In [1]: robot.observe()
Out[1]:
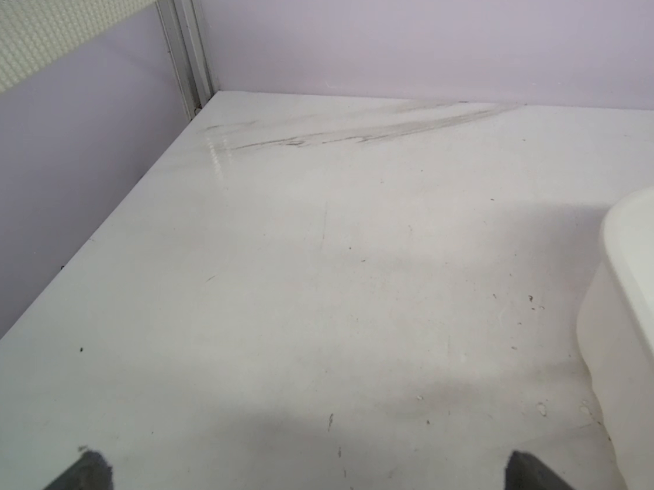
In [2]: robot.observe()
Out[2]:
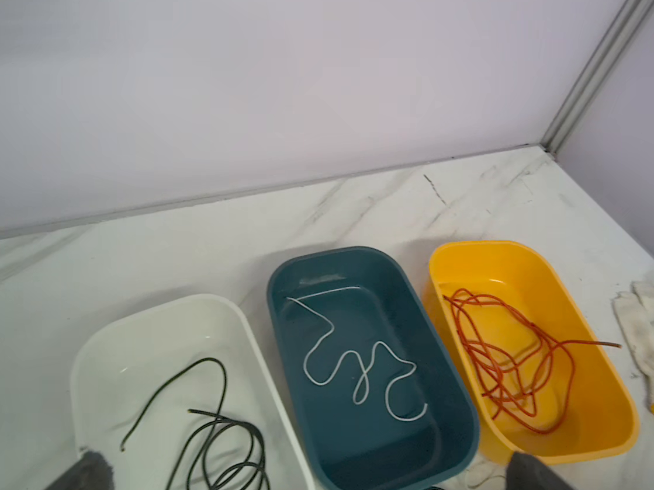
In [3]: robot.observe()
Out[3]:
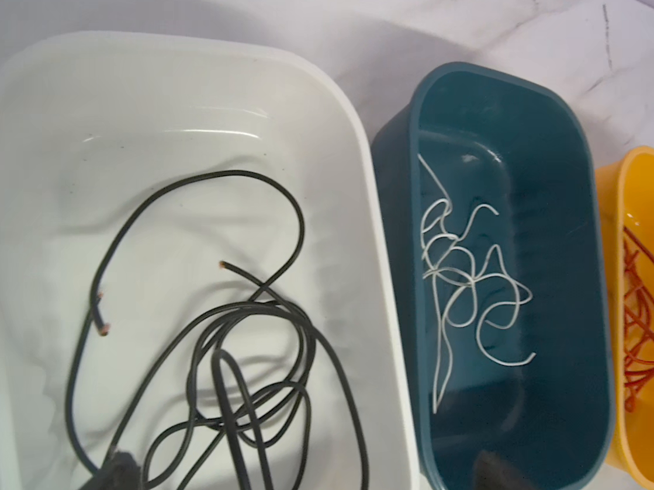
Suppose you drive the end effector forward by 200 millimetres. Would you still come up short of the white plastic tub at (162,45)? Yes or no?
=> No
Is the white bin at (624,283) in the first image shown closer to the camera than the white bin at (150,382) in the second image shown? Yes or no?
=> Yes
